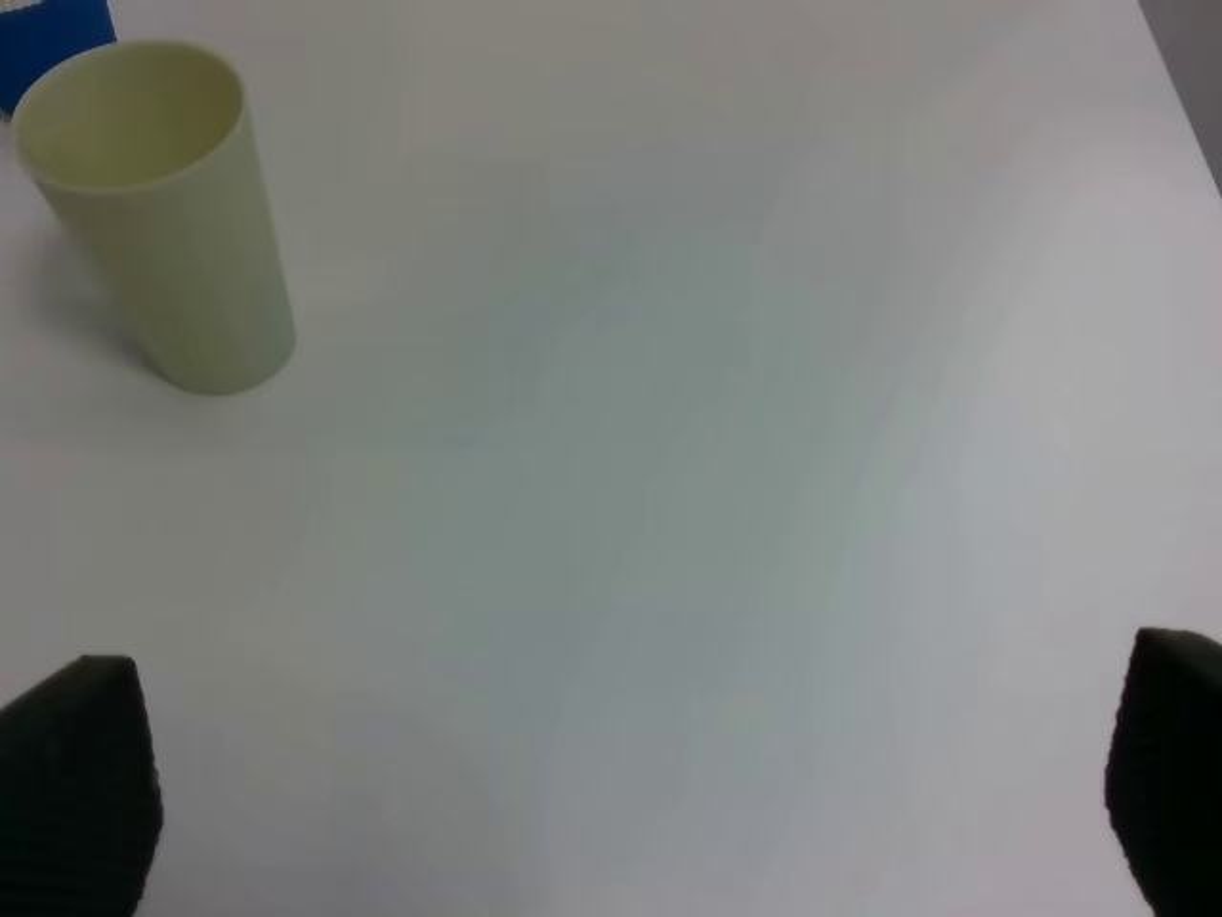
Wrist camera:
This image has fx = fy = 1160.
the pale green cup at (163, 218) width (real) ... 6.3 cm
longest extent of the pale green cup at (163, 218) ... 13.0 cm
